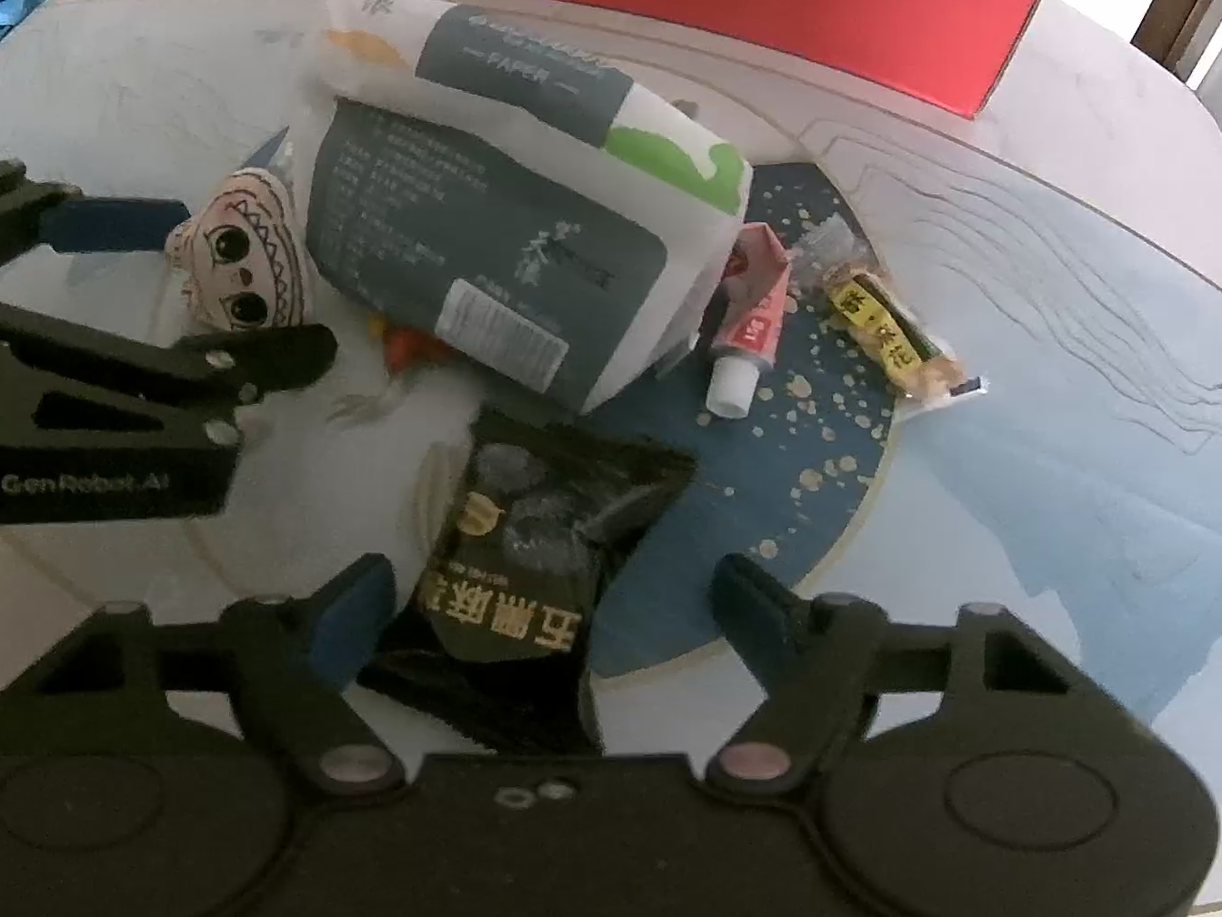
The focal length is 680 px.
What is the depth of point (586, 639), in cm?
12.2
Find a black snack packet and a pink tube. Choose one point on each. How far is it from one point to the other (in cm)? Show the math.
Black snack packet: pixel (549, 512), depth ≈ 13.2 cm
Pink tube: pixel (756, 278), depth ≈ 18.2 cm
Difference in the image plane ≈ 8.0 cm
Depth difference = 18.2 - 13.2 = 5.0 cm
Total distance = √(difference in the image plane² + depth difference²) = √(8.0² + 5.0²) = 9.4 cm
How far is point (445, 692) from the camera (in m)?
0.122
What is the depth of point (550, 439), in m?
0.140
